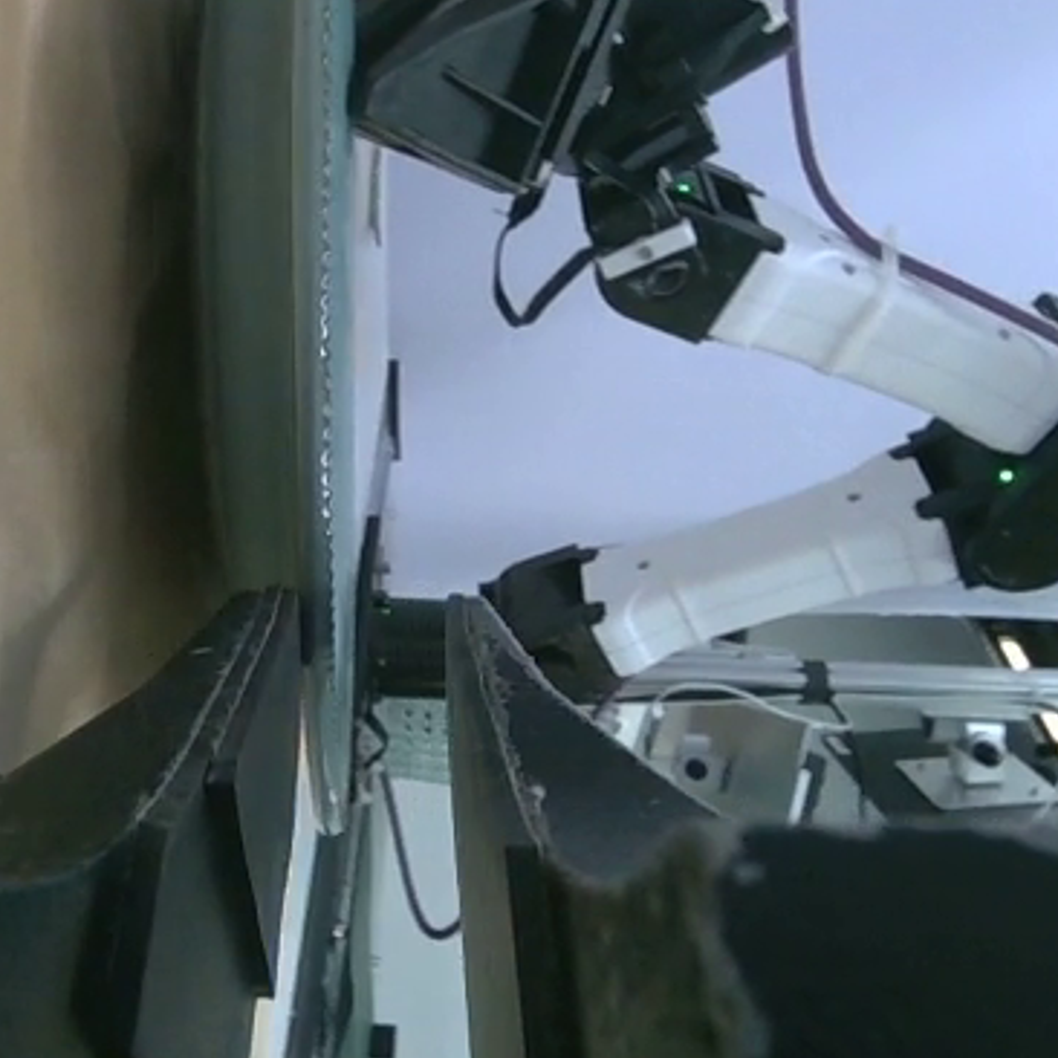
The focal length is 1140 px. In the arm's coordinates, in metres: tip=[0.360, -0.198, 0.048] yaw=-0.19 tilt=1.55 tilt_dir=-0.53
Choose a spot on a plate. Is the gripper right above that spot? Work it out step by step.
Plate: at (258, 212)
Spot straight below the gripper: (77, 596)
Gap right in the picture ≈ 0.054 m
Gap up in the picture ≈ 0.009 m
Picture right, in the arm's axes = (cos(yaw), sin(yaw)) = (cos(-0.19), sin(-0.19)) = (0.982, -0.189)
Picture up, in the arm's axes = (-sin(yaw), cos(yaw)) = (0.189, 0.982)
Move = gap right · picture right + gap up · picture up = 0.054 · (0.982, -0.189) + 0.009 · (0.189, 0.982) = (0.055, -0.001) m
Goal = tip + move = (0.360, -0.198) + (0.055, -0.001) = (0.415, -0.199) m
Distance to move = √(0.055² + (-0.001)²) = 0.055 m
Lined up (within 0.02 m)? 0.055 ≥ 0.02, so no
